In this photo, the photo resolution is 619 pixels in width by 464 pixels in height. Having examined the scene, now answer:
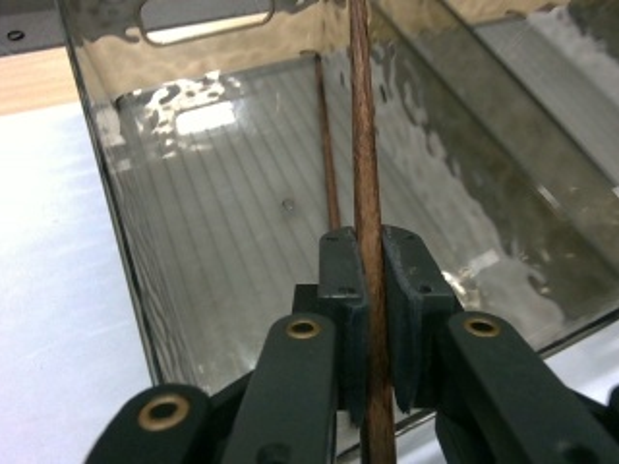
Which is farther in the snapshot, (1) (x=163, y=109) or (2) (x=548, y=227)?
(1) (x=163, y=109)

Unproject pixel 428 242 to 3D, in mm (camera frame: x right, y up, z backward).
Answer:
(67, -6, -232)

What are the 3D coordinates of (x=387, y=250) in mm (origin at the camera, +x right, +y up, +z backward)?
(18, -4, -94)

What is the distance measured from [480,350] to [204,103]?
263 millimetres

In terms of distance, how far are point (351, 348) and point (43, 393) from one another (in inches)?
6.82

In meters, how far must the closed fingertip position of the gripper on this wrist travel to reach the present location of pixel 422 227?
0.133

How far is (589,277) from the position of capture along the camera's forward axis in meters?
0.150

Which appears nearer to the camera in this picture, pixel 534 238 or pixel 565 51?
pixel 534 238

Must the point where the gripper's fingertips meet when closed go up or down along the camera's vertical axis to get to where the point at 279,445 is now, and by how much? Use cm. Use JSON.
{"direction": "down", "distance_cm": 1.7}

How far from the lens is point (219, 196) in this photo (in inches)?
9.61

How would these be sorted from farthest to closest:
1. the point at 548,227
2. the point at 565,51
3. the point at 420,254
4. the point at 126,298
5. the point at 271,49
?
1. the point at 565,51
2. the point at 271,49
3. the point at 126,298
4. the point at 548,227
5. the point at 420,254

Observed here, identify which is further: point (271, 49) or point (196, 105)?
point (271, 49)

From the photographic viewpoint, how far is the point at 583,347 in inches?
8.02

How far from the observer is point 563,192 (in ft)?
0.607

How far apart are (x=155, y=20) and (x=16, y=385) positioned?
8.46 inches

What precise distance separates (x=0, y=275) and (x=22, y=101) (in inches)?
5.09

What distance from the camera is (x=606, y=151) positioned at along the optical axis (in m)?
0.273

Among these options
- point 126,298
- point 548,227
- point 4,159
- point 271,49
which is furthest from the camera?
point 271,49

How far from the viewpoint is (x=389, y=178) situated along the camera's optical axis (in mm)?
254

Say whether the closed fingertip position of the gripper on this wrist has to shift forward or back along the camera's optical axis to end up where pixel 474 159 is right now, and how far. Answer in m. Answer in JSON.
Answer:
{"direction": "forward", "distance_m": 0.077}

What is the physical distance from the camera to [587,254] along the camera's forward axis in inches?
5.83

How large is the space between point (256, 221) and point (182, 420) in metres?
0.183

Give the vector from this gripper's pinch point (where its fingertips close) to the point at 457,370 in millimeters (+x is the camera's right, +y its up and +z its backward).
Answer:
(7, -14, 48)

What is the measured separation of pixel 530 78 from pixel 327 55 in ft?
0.514

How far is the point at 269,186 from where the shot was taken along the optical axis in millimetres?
249

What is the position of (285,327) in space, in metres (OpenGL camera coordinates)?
(-0.004, -0.016, -0.073)

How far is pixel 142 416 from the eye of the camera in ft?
0.184
